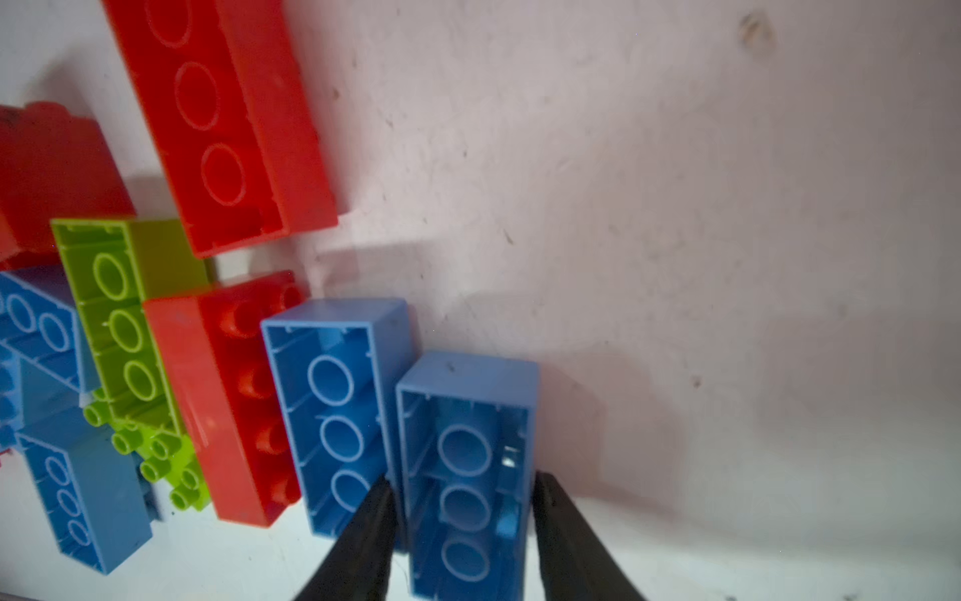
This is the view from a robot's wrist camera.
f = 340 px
<question>In a mirror-image copy of the picture, is the blue lego at 465,397 farther left than the red lego at 208,55?</question>
<answer>yes</answer>
<question>If this photo were printed on thin paper and held up to a light, would the blue lego at 465,397 look to the right or left of the green brick at 128,259 when seen from the front?</question>
<answer>right</answer>
<question>Rotate this image 180 degrees: would the blue lego at 465,397 then appear higher than the green brick at 128,259?</question>
<answer>yes</answer>
<question>Viewed upside down, would the red lego at 208,55 look higher in the photo than the blue lego at 465,397?</question>
<answer>no</answer>
